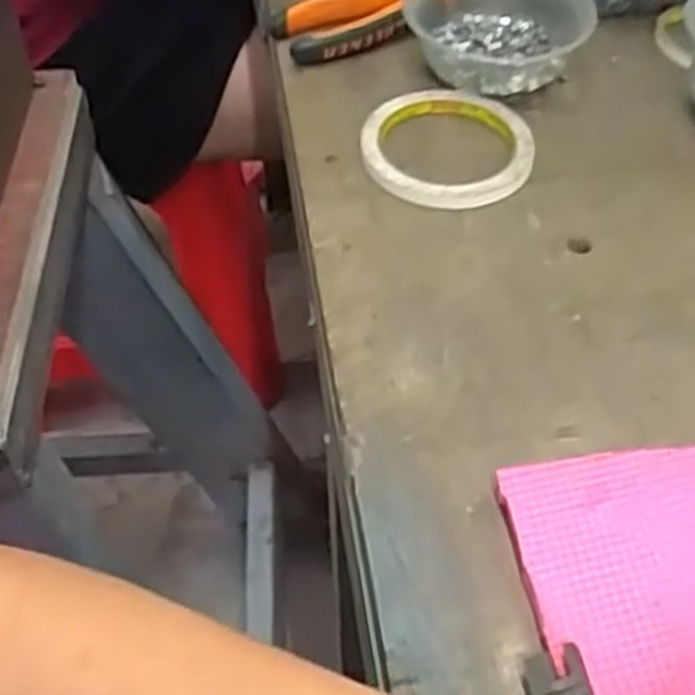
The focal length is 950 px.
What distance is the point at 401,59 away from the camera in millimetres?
588

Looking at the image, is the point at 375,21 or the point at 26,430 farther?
the point at 375,21

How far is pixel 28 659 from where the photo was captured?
29.9 centimetres

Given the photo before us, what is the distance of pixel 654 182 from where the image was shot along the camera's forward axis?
0.524 metres

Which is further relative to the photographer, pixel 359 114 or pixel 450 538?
pixel 359 114

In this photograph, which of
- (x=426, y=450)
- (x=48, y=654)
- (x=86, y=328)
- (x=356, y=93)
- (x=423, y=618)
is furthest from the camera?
(x=86, y=328)

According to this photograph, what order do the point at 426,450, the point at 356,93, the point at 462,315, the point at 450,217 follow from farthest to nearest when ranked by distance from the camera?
the point at 356,93 → the point at 450,217 → the point at 462,315 → the point at 426,450

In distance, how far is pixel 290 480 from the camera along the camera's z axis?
1189mm

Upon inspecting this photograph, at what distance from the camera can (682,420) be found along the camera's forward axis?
16.47 inches

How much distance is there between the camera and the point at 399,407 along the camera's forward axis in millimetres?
426

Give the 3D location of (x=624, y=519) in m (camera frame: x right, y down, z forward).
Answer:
(0.109, 0.067, 0.372)

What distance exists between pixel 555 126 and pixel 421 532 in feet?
0.913

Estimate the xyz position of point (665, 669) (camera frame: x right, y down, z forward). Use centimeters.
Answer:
(11.3, 11.4, 33.8)

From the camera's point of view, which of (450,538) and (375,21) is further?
(375,21)

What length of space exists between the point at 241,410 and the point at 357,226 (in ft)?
1.541

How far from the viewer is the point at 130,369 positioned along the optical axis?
0.864 meters

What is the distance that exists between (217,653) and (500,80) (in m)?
0.378

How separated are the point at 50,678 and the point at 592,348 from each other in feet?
0.893

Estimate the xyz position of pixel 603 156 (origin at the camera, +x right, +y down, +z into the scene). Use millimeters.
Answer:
(148, -110, 535)

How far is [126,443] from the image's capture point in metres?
1.048

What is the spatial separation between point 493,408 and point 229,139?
1.755 feet

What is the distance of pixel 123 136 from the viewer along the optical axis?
88.0 centimetres

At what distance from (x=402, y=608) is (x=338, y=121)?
0.292 metres
